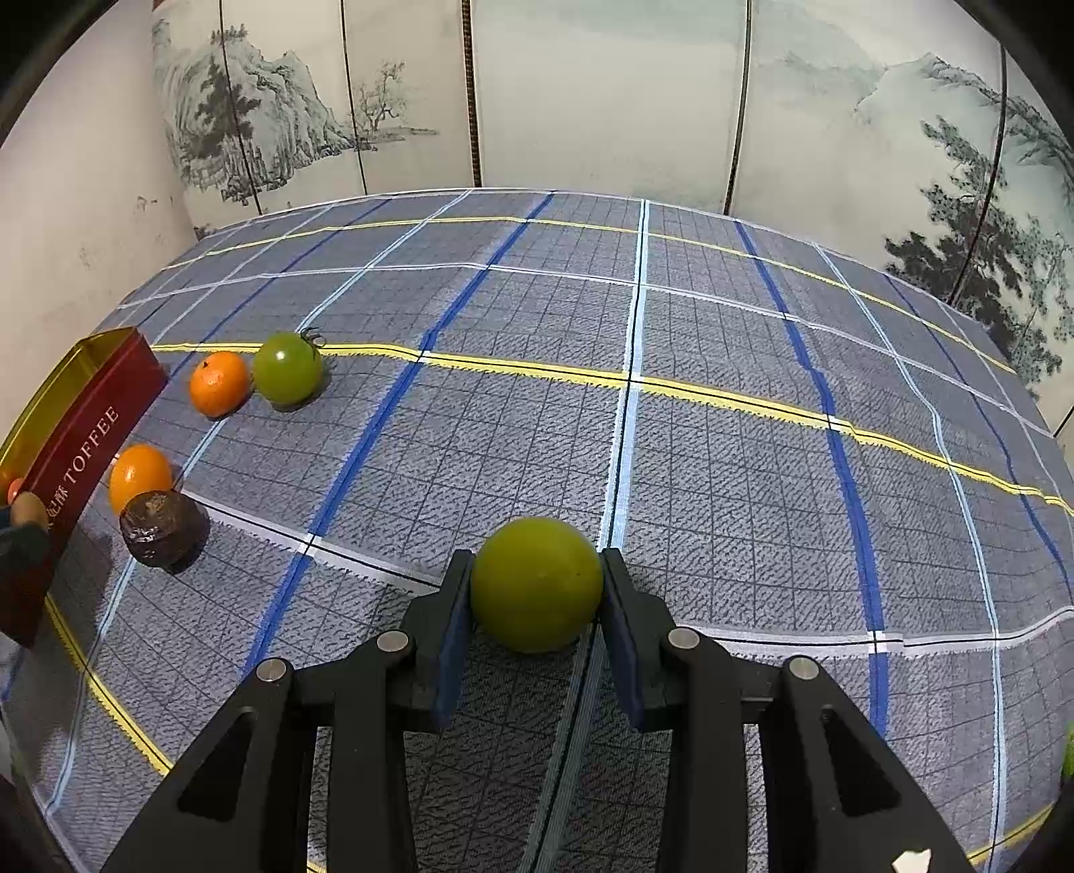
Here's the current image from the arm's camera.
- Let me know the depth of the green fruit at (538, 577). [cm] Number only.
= 9.3
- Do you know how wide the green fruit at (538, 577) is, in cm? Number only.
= 3.3
